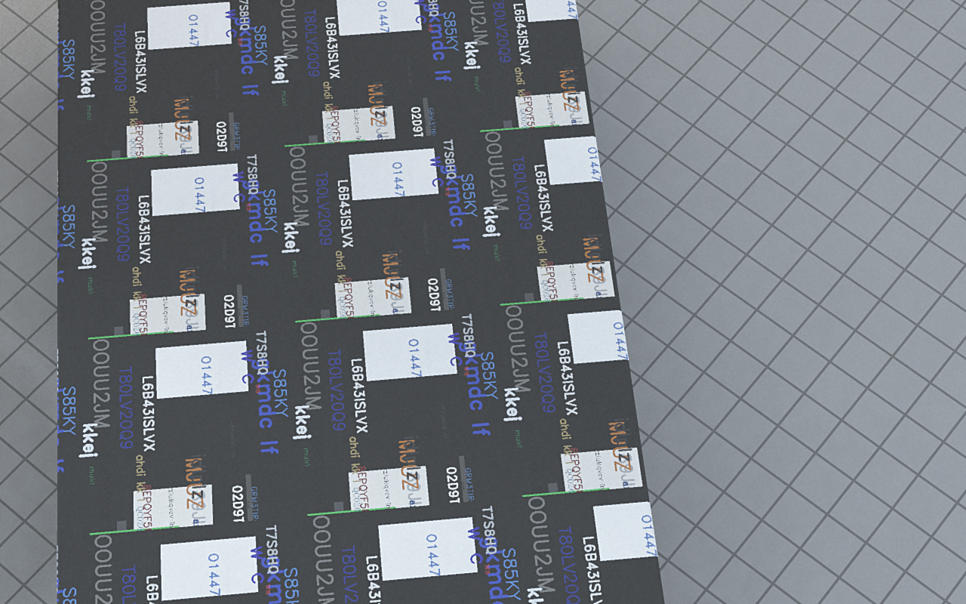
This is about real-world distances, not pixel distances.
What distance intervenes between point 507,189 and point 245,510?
0.391ft

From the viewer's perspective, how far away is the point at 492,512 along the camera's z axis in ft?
1.620

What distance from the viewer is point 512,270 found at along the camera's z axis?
52.6 cm

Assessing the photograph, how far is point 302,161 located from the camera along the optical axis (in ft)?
1.774

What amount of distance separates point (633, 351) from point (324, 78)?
0.417 feet

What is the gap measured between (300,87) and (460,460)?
0.414 feet

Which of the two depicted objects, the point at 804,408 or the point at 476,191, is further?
the point at 804,408

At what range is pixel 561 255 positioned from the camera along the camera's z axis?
52.9 centimetres

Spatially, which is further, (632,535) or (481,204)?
(481,204)

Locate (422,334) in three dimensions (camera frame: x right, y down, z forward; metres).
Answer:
(-0.017, 0.009, 0.517)

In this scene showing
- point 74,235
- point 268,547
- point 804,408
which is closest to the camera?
point 268,547

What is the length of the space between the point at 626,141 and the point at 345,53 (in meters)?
0.109

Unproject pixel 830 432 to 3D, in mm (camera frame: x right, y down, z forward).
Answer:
(105, 40, 574)

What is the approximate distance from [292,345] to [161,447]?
0.147ft

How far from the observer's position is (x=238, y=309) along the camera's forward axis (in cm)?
51.9

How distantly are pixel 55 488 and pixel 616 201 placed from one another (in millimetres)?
197

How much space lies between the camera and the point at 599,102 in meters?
0.626

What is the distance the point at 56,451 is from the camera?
0.567 metres

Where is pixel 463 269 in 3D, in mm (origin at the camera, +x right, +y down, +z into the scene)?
(-5, -9, 526)

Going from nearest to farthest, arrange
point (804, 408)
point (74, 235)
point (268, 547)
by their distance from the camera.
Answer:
point (268, 547), point (74, 235), point (804, 408)

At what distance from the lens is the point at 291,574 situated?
1.592 ft

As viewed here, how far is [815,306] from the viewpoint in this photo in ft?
1.945
